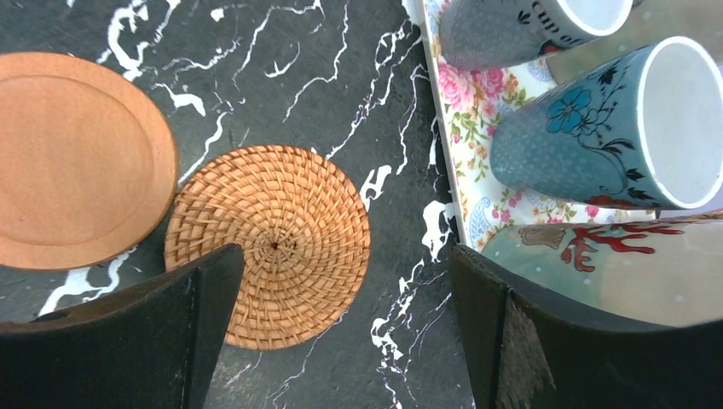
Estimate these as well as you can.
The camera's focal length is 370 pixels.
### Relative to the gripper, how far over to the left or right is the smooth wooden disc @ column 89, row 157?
4.3 inches to the left.

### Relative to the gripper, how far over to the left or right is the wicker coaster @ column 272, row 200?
1.5 inches to the left.

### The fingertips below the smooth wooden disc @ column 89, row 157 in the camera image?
Yes.

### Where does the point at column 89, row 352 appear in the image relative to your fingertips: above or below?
Below.

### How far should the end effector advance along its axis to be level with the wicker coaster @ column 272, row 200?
About 1.7 inches.

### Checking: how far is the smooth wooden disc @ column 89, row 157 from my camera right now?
About 6.2 inches.

